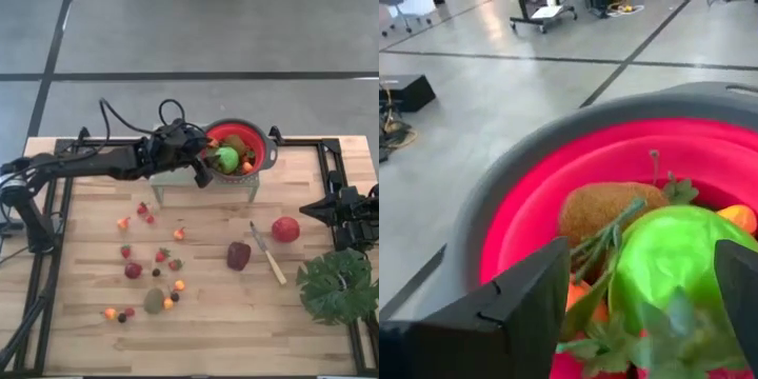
How far is the green apple at 682,262 from the fingertips, broken down into sideways, up-down and forward-back, in centimetres? Tell me briefly.
Travel 1.7 centimetres right, 1.6 centimetres down and 2.0 centimetres forward.
Approach-axis distance from fingertips to the kiwi at 604,211, please. Answer in centimetres. Tell me briefly.
The kiwi at 604,211: 8.1 centimetres.
Say whether the kiwi at 604,211 is left of the gripper.
Yep.
